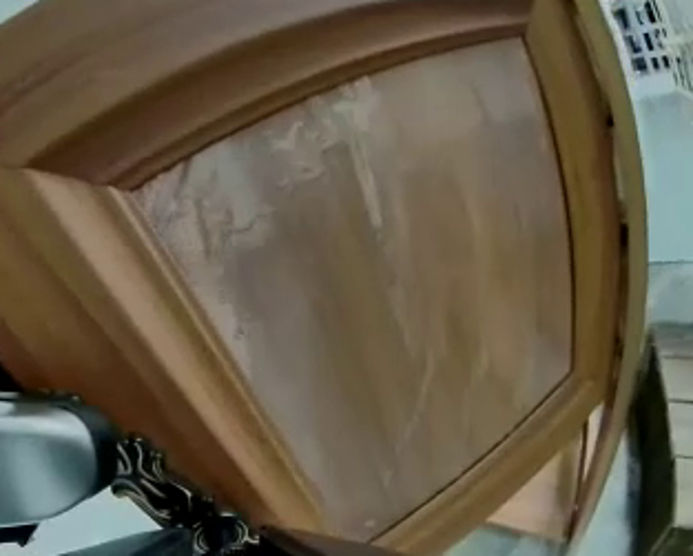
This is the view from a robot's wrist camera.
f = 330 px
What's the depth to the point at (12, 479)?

1.5 inches.

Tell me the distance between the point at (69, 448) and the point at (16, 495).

0.8 inches.

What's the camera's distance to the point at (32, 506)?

1.6 inches.

